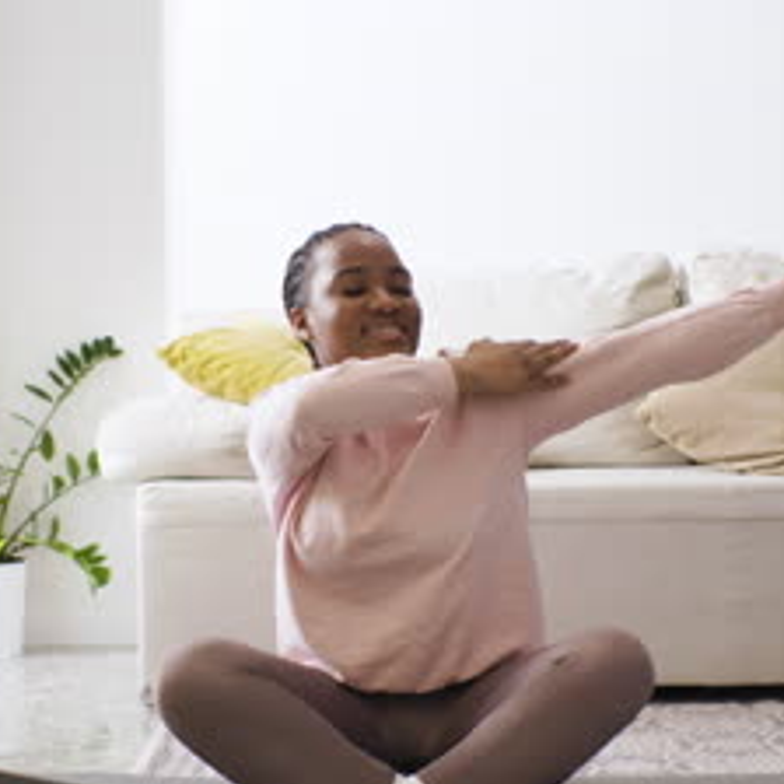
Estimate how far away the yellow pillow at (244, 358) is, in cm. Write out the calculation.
Edges: (162, 361), (310, 361)
Actual size ≈ 28.6 cm
Size in the image = 310 − 162 = 148 px
Focal length ≈ 1890 px
Distance from the camera = focal length × actual size ÷ size in the image = 1890 × 28.6 ÷ 148 = 365.2 cm
